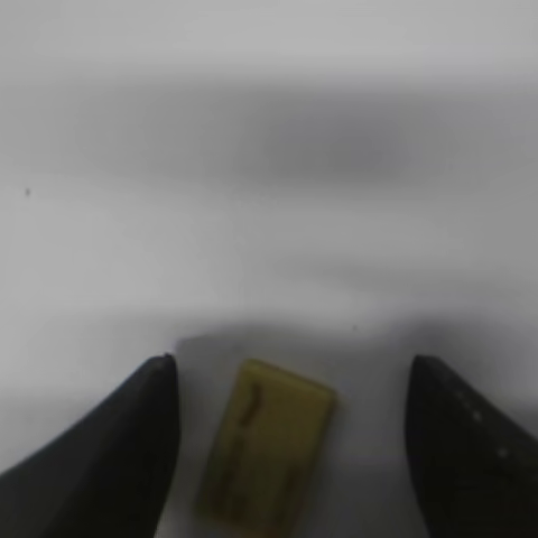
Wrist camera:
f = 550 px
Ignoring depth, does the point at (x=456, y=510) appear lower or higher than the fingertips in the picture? lower
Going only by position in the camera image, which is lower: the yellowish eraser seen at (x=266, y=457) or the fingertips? the yellowish eraser seen at (x=266, y=457)
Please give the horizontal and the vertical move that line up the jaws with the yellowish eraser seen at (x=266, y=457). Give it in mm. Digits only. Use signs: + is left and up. 5, -11
